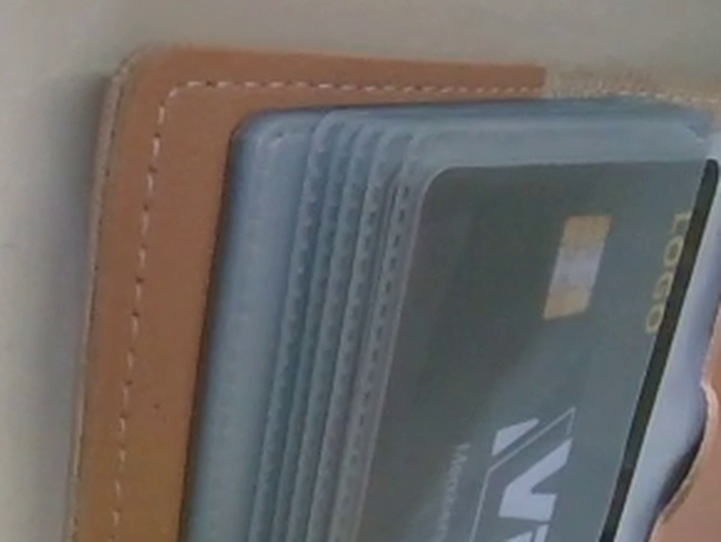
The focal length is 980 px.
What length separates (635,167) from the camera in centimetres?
11.1

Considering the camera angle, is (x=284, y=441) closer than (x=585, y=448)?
Yes

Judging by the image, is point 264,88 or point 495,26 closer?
point 264,88

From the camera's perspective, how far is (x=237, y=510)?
0.299 ft

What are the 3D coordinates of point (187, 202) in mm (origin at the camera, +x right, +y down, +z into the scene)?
(-14, -6, 80)

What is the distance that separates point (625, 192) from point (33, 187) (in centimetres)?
6.5

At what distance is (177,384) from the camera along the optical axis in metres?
0.085

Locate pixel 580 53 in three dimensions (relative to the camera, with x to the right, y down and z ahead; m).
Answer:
(0.027, -0.027, 0.127)

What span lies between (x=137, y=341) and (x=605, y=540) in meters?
0.085

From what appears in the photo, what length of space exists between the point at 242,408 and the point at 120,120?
2.8cm

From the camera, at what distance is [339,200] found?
8.5 centimetres

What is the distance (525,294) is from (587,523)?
0.144ft

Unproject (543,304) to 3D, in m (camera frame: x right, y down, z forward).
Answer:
(0.019, 0.004, 0.108)

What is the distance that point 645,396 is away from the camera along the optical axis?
5.23 inches

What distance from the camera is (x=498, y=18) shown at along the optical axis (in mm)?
113

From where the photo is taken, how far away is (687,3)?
0.466ft

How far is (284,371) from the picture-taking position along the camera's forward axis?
8.8 cm

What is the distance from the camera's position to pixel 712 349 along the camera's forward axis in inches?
5.62

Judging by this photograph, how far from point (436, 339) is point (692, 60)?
74mm
